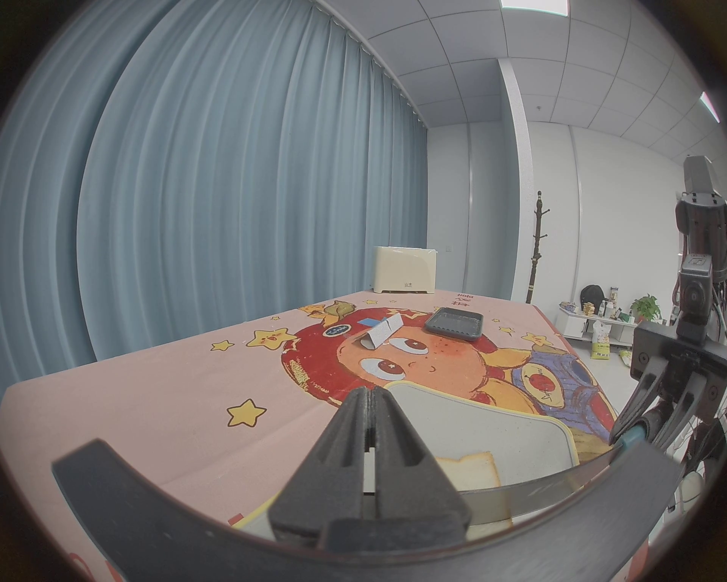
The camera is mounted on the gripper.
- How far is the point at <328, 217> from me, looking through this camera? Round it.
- About 120 cm
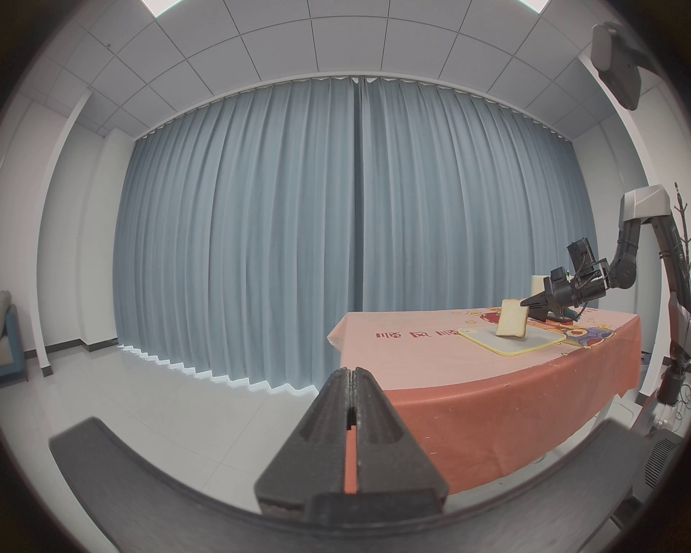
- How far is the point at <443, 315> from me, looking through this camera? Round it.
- About 67 cm
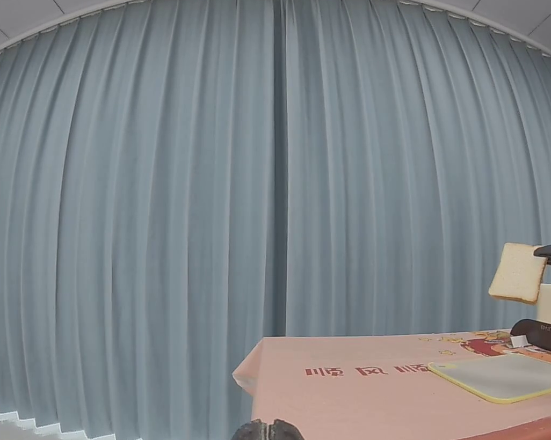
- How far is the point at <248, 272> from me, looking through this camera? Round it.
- About 126 cm
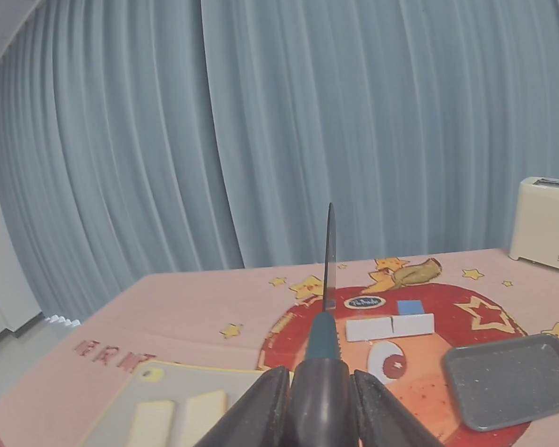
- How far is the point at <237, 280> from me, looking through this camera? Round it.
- About 55 cm
